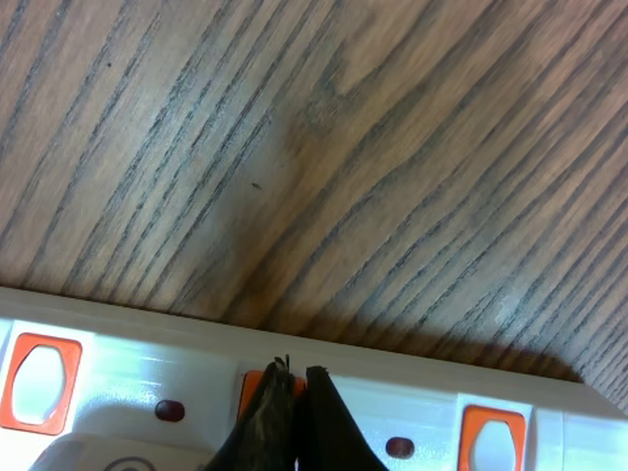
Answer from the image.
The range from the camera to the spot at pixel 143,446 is 95 mm.
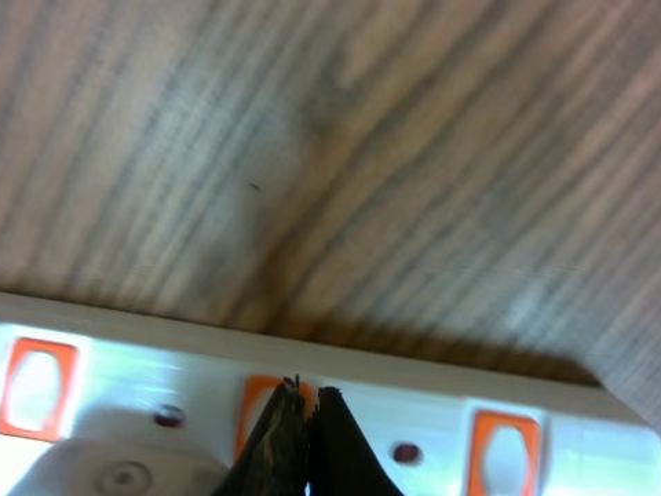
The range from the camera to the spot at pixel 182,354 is 103 mm.
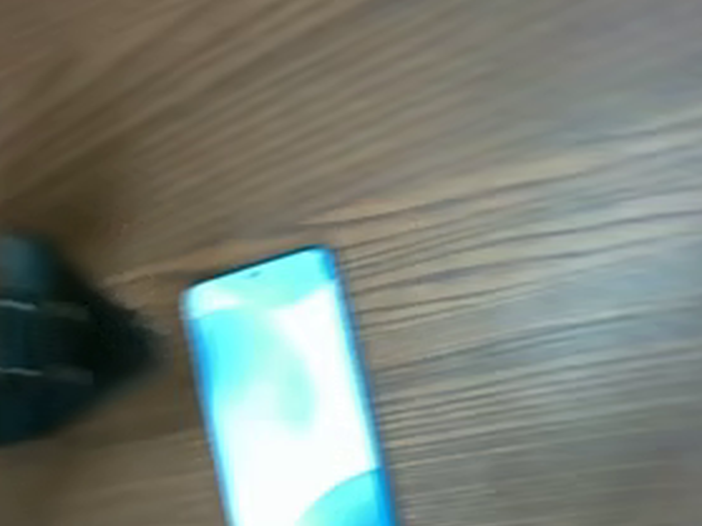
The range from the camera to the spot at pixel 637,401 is 321 mm.
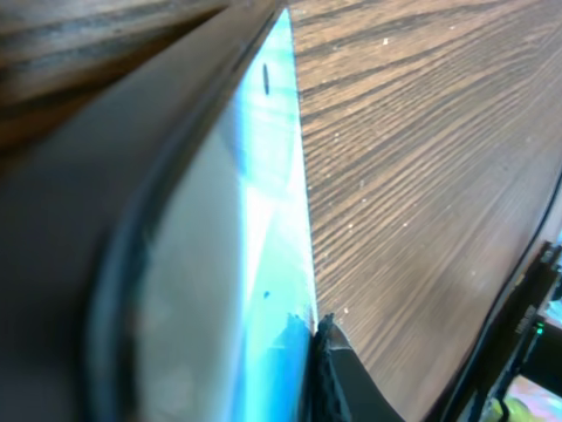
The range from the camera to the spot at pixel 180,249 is 63 mm.
